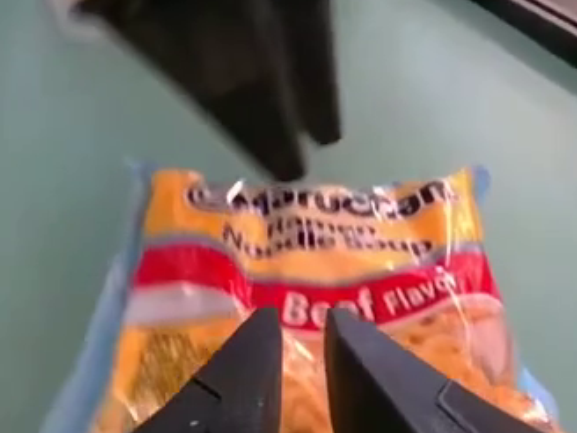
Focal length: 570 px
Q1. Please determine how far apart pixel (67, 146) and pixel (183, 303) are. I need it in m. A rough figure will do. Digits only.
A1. 0.14

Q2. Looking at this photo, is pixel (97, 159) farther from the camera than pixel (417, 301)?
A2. yes

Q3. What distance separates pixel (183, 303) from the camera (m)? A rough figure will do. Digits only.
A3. 0.16

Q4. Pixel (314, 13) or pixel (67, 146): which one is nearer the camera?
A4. pixel (314, 13)

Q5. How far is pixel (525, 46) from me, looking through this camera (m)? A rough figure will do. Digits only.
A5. 0.34

